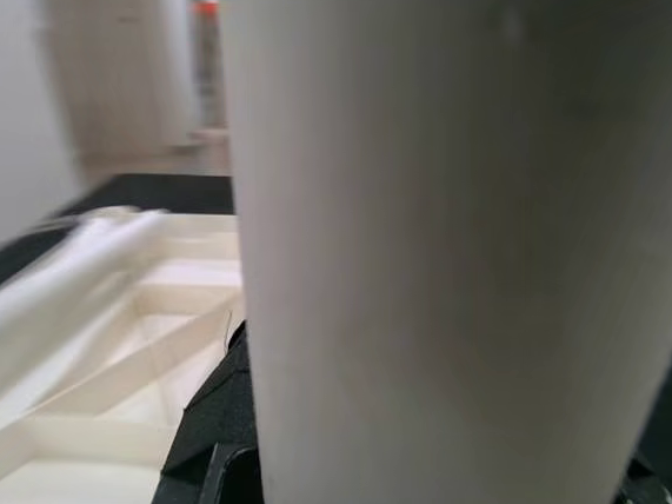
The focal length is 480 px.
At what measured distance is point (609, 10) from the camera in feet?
0.128

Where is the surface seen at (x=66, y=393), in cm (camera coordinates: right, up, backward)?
(-18.1, -9.5, -31.9)

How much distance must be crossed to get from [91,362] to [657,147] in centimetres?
39.8

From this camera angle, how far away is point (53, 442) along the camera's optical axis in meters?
0.289

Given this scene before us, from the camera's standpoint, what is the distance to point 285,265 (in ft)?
0.175

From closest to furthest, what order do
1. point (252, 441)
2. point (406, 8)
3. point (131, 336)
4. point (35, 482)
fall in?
point (406, 8) → point (252, 441) → point (35, 482) → point (131, 336)

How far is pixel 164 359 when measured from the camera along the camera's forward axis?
35.7cm

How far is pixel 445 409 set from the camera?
5.4 cm

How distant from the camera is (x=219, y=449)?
0.211 feet

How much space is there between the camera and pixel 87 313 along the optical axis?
0.414 meters

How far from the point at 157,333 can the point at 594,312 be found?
15.38 inches

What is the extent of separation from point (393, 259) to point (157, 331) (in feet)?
1.267

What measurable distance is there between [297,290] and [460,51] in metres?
0.029

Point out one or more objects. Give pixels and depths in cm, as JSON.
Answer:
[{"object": "upright leg", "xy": [456, 253], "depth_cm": 4.6}]

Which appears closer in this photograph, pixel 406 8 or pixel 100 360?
pixel 406 8

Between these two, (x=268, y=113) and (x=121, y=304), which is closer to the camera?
(x=268, y=113)

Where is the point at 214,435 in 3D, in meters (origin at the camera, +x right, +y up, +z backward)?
(-0.017, -0.025, -0.066)

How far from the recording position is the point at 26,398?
0.330 metres
